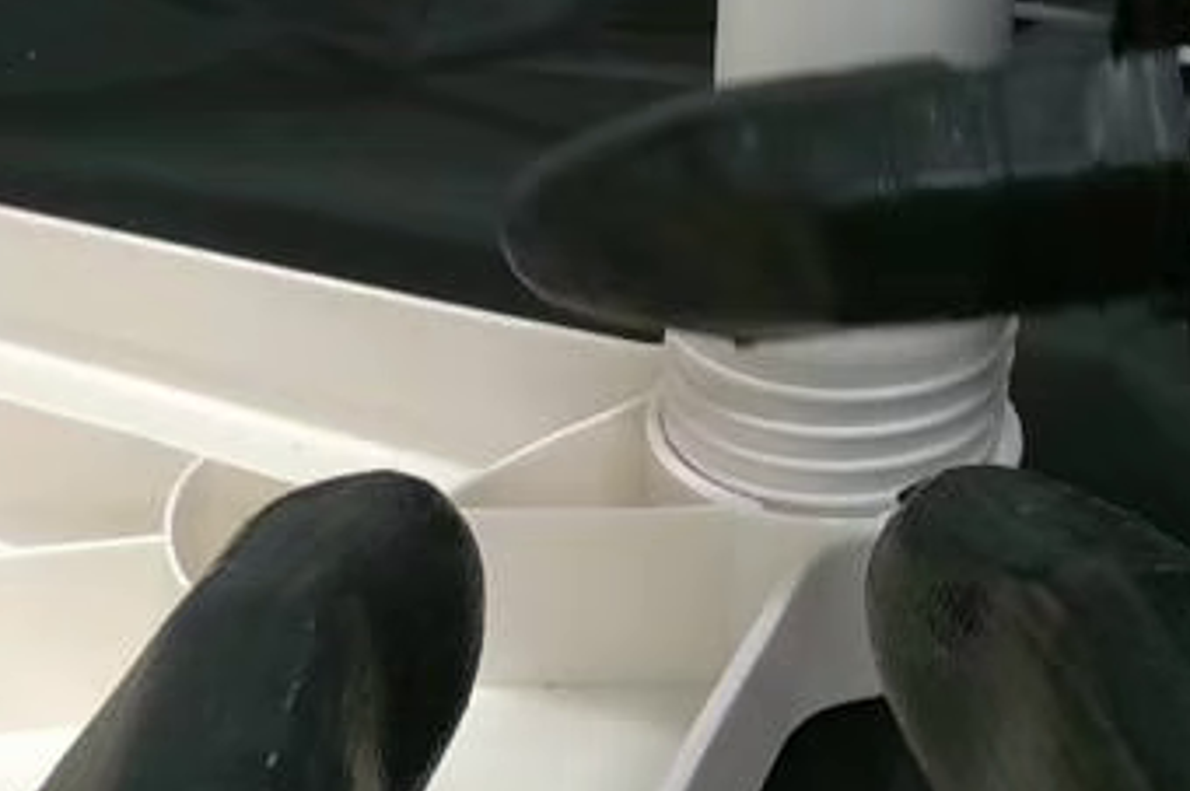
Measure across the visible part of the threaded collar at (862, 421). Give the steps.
True size ≈ 5.2 cm
Endpoints: (649, 429), (1013, 416)
Size in pixels = √((1013 - 649)² + (429 - 416)²) = 364 px
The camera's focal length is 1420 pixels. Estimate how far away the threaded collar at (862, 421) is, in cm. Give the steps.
Depth = focal length · true size / size in pixels = 1420 · 5.2 / 364 = 20.3 cm
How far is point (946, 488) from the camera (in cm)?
9.6
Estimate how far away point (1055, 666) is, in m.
0.07
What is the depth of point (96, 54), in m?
0.44
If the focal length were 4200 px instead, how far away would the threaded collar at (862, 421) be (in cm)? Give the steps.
Depth = focal length · true size / size in pixels = 4200 · 5.2 / 364 = 60.0 cm
